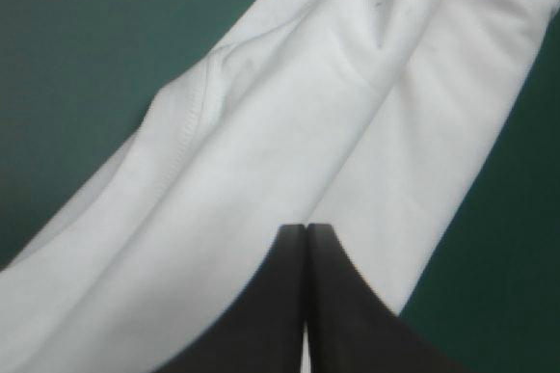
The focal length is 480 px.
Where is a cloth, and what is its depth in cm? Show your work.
Position in the image: (350, 105)
Edge pixels: (175, 80), (413, 287)
Size in pixels = √((413 − 175)² + (287 − 80)²) = 315 px
True size ≈ 14.8 cm
Depth = focal length × true size / size in pixels = 480 × 14.8 / 315 = 22.6 cm
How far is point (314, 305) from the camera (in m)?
0.086
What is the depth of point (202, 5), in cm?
22.1
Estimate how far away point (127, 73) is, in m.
0.198
